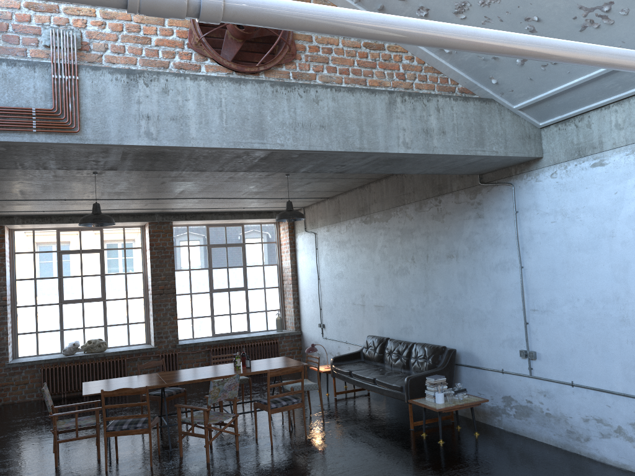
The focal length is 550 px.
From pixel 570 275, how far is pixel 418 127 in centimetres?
243

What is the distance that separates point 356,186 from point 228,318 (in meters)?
5.39

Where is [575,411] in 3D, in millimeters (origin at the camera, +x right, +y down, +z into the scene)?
(2923, 1969, 6224)

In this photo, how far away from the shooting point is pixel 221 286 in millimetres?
14075

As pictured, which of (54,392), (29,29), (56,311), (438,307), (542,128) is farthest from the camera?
(56,311)

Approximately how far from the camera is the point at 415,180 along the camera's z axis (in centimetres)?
900

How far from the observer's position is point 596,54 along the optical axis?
7.83 feet

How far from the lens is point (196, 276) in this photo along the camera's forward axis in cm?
1385

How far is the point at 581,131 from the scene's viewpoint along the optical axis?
601 centimetres

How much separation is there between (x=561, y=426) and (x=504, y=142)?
3.38m

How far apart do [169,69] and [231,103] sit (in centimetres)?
62

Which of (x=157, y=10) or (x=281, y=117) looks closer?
(x=157, y=10)

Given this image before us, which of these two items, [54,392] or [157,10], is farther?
[54,392]

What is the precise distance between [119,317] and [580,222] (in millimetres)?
10530

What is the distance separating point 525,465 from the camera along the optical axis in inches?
235

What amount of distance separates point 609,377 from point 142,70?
5.55m

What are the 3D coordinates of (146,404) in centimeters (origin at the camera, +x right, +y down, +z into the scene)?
(-212, 206, 681)

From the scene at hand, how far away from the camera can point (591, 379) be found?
6.01m

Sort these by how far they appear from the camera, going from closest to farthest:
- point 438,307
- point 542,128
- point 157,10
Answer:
point 157,10 < point 542,128 < point 438,307

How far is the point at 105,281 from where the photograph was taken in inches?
512

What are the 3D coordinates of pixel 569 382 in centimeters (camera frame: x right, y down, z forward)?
(288, 166, 629)

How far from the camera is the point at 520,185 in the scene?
271 inches
